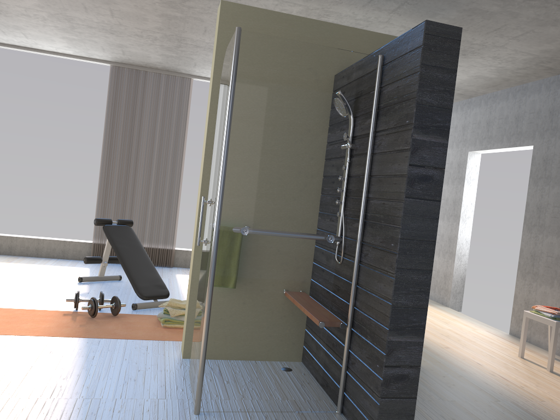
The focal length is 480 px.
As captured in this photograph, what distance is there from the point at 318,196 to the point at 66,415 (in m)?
1.72

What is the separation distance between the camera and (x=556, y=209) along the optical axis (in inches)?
189

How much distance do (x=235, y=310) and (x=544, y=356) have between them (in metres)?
3.43

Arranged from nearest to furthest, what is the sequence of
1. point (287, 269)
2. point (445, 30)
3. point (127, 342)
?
point (445, 30), point (287, 269), point (127, 342)

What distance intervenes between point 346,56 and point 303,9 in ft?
5.04

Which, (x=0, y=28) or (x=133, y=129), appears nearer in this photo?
(x=0, y=28)

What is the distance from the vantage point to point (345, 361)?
2.80m

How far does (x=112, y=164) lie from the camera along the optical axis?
6721 millimetres

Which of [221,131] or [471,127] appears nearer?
[221,131]

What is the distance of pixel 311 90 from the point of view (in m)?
2.65

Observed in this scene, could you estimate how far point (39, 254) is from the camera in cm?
663

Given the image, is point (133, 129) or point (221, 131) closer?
point (221, 131)

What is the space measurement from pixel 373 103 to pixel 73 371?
2424mm

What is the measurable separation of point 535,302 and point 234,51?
4.14 meters

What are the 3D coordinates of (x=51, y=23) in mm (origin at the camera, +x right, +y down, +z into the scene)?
(-2446, -1990, 5182)

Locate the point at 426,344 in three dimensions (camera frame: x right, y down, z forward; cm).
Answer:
(136, 125, 448)

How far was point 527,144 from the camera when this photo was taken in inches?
208

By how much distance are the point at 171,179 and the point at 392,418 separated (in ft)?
17.0

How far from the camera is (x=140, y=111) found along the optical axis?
22.2 feet

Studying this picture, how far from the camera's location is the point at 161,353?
3478 mm

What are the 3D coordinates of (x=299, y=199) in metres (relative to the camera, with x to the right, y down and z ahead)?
(0.11, -0.06, 2.68)

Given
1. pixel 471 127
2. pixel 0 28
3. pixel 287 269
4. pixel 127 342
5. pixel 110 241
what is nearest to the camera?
pixel 287 269

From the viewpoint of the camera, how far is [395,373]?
2.41m
